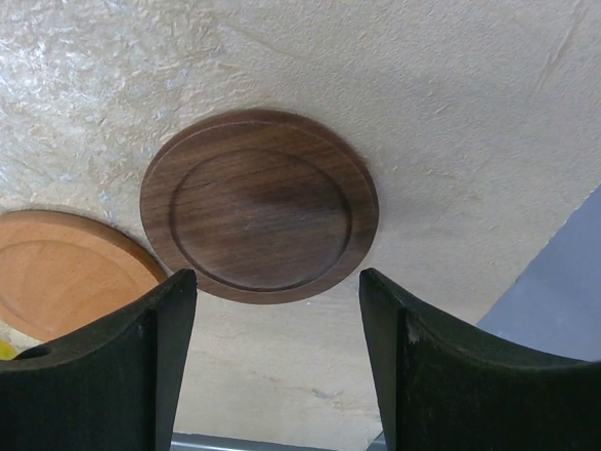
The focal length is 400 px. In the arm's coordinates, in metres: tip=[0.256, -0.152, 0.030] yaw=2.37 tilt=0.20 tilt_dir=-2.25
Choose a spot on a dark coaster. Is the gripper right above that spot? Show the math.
Dark coaster: pixel (258, 201)
Spot straight below the gripper: (277, 248)
Offset right in the image: about -0.007 m
Offset up in the image: about 0.023 m
Image right, in the arm's axes = (cos(yaw), sin(yaw)) = (cos(2.37), sin(2.37)) = (-0.717, 0.697)
Image up, in the arm's axes = (-sin(yaw), cos(yaw)) = (-0.697, -0.717)
Move = offset right * image right + offset up * image up = -0.007 * (-0.717, 0.697) + 0.023 * (-0.697, -0.717) = (-0.011, -0.021) m
Target = tip + move = (0.256, -0.152) + (-0.011, -0.021) = (0.245, -0.173) m
Length of the move = sqrt((-0.011)^2 + (-0.021)^2) = 0.024 m
Lined up (within 0.02 m)? 0.024 >= 0.02, so no
